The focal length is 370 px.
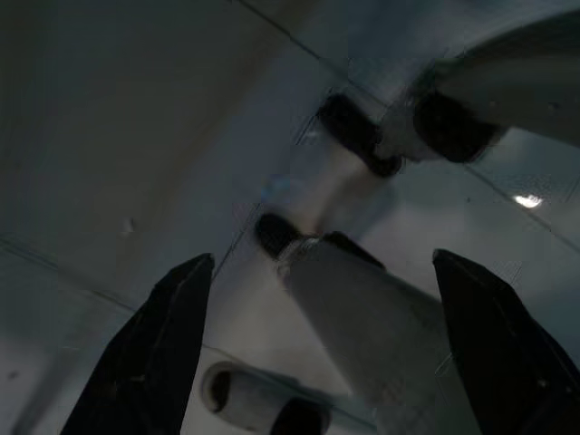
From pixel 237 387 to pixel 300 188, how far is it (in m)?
0.411

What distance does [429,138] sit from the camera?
0.392m

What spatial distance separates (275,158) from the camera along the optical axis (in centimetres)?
68.6

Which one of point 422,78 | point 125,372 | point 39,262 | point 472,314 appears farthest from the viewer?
point 39,262

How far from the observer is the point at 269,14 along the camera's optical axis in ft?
2.218

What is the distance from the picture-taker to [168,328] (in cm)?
7.7

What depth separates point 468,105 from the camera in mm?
350

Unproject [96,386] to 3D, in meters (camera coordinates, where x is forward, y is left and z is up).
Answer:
(0.065, 0.036, -0.031)

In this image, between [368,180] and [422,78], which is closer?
[422,78]

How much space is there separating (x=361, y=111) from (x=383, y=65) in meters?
0.098

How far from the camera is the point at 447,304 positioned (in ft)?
0.338

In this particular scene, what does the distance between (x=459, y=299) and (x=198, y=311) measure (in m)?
0.069

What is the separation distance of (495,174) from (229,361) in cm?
66.0

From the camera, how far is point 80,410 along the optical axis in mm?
61

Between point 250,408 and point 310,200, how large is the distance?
1.393 ft

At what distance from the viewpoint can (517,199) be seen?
2.540 feet

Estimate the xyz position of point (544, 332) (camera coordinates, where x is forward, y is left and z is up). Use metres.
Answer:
(0.076, -0.051, -0.024)

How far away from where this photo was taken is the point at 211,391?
71.6 centimetres

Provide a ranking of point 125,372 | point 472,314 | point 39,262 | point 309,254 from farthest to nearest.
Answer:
1. point 39,262
2. point 309,254
3. point 472,314
4. point 125,372

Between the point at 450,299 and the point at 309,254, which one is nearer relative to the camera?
the point at 450,299

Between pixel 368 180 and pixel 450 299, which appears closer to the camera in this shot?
pixel 450 299

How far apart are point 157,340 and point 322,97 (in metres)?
0.664

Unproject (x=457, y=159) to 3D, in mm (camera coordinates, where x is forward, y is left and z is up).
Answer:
(380, -167, 58)
